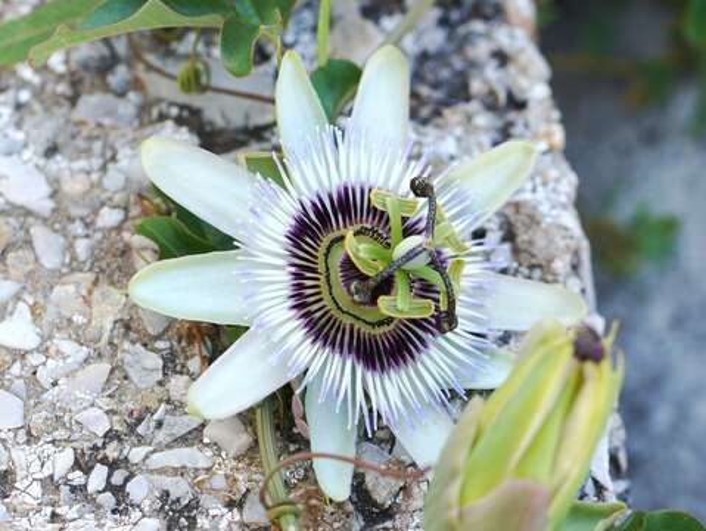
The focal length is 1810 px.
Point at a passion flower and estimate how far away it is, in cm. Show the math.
Pixel: (347, 272)
Edges: (152, 139), (497, 382)
Apparent size = sqrt((497 - 152)^2 + (382 - 139)^2) = 422 px
True size ≈ 8.0 cm
Depth = focal length * true size / apparent size = 1810 * 8.0 / 422 = 34.3 cm
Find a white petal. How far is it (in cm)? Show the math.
Pixel: (330, 441)
Edges: (317, 375), (342, 500)
Apparent size = sqrt((342 - 317)^2 + (500 - 375)^2) = 127 px
True size ≈ 2.4 cm
Depth = focal length * true size / apparent size = 1810 * 2.4 / 127 = 34.2 cm
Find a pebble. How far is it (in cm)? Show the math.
Pixel: (179, 459)
Edges: (146, 460), (211, 459)
Apparent size = sqrt((211 - 146)^2 + (460 - 459)^2) = 65 px
True size ≈ 1.2 cm
Depth = focal length * true size / apparent size = 1810 * 1.2 / 65 = 33.4 cm
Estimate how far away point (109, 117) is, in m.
0.394
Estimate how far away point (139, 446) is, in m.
0.346
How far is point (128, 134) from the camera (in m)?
0.390
